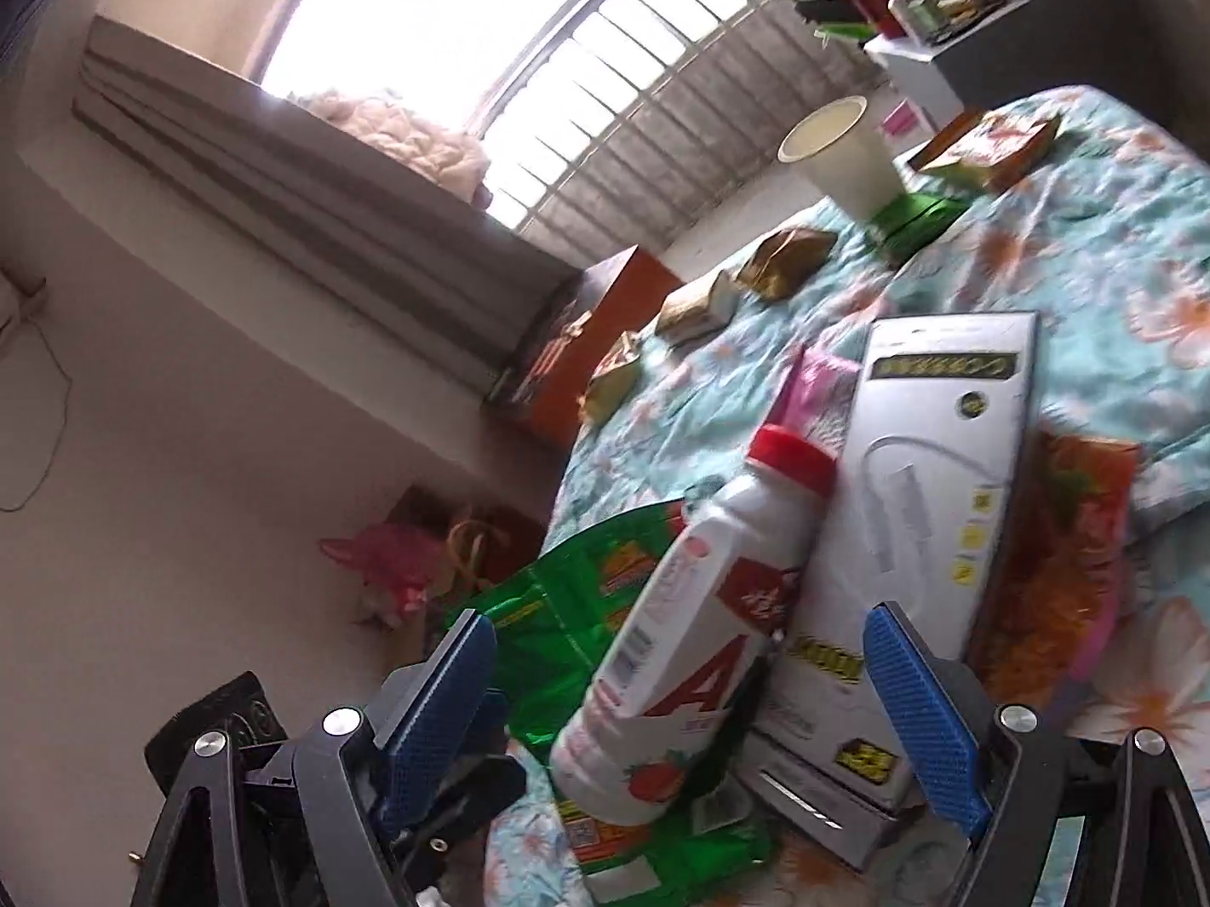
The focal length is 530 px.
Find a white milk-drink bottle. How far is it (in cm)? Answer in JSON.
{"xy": [660, 696], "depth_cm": 20.2}
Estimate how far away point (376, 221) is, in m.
1.122
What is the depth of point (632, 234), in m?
2.283
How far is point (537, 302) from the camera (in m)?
1.440
